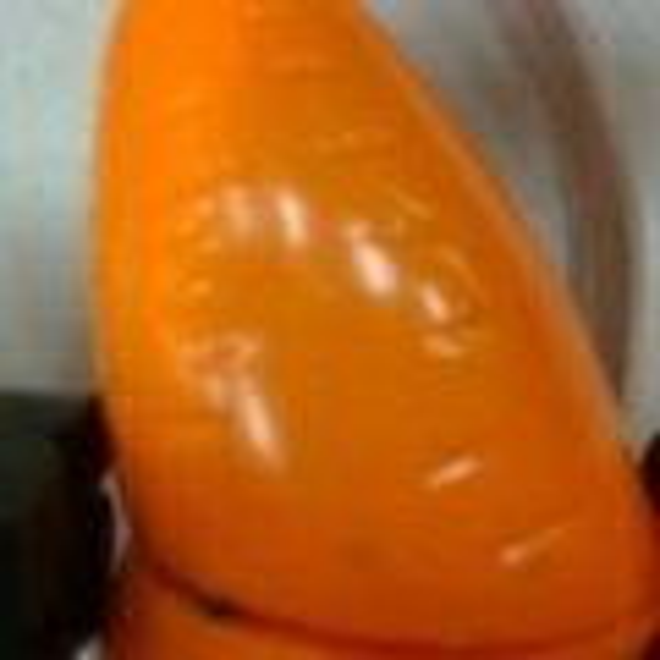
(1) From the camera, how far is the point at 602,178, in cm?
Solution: 7.7 centimetres.
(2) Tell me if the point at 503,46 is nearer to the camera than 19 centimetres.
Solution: Yes.
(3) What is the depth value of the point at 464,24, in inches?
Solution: 3.1 inches.
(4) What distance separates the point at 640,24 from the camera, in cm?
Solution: 7.3 centimetres.
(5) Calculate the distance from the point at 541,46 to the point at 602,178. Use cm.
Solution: 1.3 centimetres.
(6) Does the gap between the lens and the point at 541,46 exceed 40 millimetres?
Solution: Yes.
